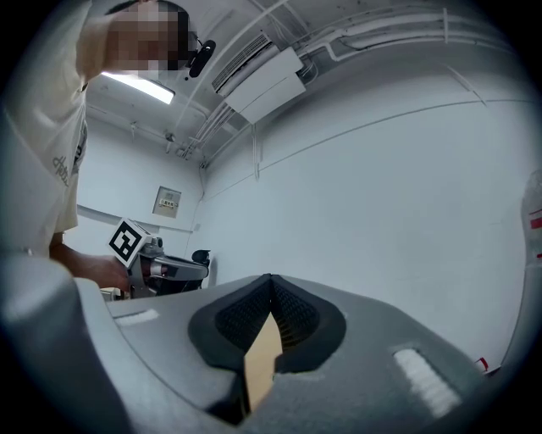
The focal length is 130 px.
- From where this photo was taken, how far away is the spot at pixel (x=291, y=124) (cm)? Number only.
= 131
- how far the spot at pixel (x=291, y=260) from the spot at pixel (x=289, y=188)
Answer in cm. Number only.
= 61
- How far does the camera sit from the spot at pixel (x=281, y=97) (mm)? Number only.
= 1144
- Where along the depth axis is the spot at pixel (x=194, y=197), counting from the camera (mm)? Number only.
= 2439
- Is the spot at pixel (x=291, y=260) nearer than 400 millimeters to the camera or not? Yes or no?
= no
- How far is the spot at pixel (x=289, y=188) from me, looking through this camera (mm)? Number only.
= 1126
